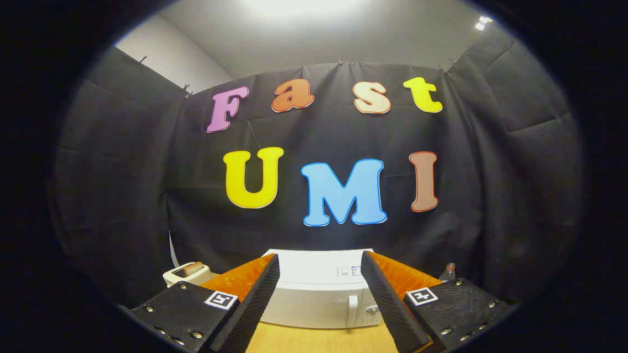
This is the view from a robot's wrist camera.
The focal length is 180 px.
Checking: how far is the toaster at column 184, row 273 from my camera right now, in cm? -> 42.4 centimetres or so.
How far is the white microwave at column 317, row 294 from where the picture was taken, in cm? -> It's 32.8 centimetres away.
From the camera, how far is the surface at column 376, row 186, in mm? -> Roughly 678 millimetres from the viewpoint.
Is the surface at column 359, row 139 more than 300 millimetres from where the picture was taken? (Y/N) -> Y
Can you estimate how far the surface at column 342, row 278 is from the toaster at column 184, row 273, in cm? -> Somewhere around 54.7 centimetres.
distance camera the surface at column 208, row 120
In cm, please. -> Depth: 87.2 centimetres.
